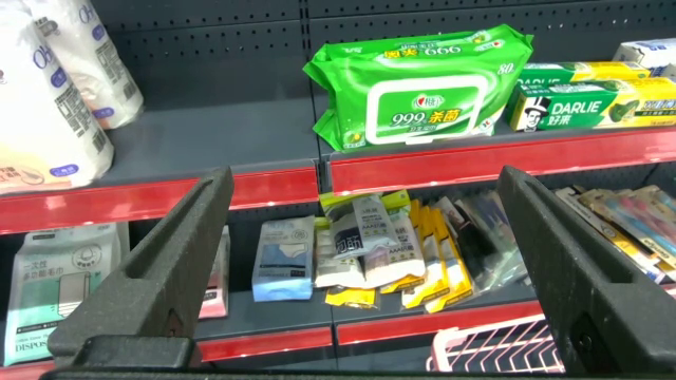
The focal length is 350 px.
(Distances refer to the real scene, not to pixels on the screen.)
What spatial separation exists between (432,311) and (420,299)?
0.040m

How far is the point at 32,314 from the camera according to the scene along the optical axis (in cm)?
64.0

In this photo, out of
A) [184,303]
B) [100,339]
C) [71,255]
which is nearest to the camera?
[100,339]

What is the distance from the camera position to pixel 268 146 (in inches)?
15.89

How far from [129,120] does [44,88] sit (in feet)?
0.482

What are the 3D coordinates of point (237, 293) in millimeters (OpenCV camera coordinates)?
(-219, 226, 747)

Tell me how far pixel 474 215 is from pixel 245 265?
22.69 inches

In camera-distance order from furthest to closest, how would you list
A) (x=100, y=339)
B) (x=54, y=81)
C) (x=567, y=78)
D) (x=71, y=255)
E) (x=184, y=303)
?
(x=71, y=255) > (x=567, y=78) > (x=54, y=81) > (x=184, y=303) > (x=100, y=339)

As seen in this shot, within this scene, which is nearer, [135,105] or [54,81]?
[54,81]

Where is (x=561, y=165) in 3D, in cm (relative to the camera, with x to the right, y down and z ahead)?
(26.8, -3.0, 41.0)

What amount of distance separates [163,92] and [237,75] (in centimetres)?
11.0

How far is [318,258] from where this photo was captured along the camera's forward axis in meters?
0.750

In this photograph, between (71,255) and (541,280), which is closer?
(541,280)

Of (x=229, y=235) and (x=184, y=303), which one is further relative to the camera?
(x=229, y=235)

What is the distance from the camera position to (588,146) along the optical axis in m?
0.397

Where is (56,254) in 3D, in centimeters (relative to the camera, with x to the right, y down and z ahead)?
(-56.0, 12.9, 67.7)

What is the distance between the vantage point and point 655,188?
0.871 meters

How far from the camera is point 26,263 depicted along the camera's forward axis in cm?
66.8

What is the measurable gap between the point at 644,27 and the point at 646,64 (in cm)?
32.6

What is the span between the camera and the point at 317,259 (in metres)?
0.751

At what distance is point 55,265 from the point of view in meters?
0.668

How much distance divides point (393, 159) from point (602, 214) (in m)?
0.700

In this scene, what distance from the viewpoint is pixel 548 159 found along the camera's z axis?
0.404 metres
